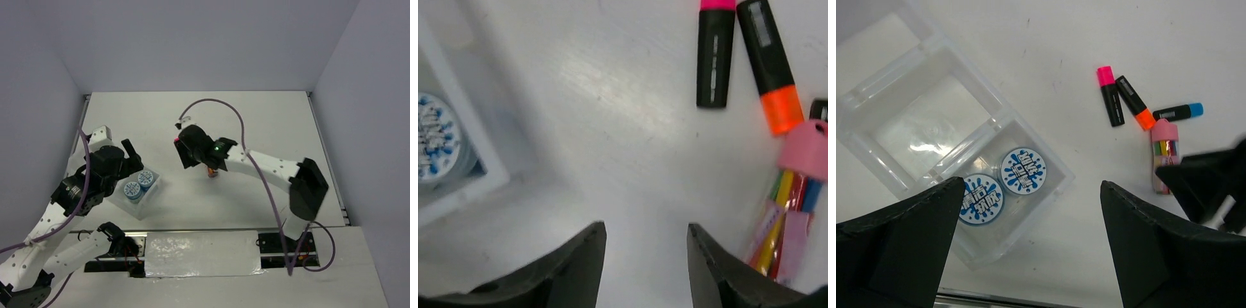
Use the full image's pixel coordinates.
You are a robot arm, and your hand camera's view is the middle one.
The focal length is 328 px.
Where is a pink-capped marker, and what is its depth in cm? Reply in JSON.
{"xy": [715, 49], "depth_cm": 24.8}
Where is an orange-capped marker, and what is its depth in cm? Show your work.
Location: (768, 62)
Endpoints: (753, 70), (786, 60)
Apparent size = √((786 − 753)² + (70 − 60)²) = 34 px
Actual size ≈ 2.5 cm
Depth = focal length × actual size / apparent size = 328 × 2.5 / 34 = 24.1 cm
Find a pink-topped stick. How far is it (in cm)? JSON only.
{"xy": [795, 199], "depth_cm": 23.3}
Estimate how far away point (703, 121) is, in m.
0.269
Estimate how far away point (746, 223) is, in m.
0.276
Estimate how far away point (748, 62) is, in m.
0.260
